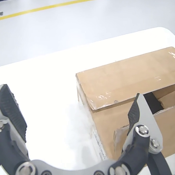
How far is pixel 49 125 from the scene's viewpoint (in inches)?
16.39

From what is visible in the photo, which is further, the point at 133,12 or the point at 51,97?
the point at 133,12

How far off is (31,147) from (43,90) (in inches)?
8.16

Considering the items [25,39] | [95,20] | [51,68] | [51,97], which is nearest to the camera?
[51,97]

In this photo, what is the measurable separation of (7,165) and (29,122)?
40.2cm

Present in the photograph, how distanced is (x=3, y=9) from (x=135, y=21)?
212.9 cm

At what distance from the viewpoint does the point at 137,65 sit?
0.350m

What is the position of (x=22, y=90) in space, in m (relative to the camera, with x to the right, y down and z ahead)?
(-0.260, 0.014, 0.478)

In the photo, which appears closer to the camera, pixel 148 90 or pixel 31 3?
pixel 148 90

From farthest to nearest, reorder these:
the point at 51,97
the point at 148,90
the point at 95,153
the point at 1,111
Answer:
the point at 51,97 → the point at 95,153 → the point at 148,90 → the point at 1,111

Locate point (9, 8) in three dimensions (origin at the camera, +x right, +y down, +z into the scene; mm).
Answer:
(-1317, -1353, 1951)

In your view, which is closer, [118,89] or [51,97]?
[118,89]

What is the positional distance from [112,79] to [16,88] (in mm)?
385

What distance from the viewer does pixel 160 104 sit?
36.1cm

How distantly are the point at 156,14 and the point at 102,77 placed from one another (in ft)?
7.302

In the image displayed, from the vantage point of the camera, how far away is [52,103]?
0.459 m

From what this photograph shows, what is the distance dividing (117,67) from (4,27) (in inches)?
79.29

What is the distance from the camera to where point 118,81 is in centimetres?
31.9

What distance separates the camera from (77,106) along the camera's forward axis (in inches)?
18.04

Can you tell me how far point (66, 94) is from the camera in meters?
0.481

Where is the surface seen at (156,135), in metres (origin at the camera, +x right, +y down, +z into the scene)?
(0.049, 0.034, 0.092)

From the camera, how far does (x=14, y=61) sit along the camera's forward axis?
134.2 cm

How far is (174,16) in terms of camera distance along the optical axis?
197.3cm
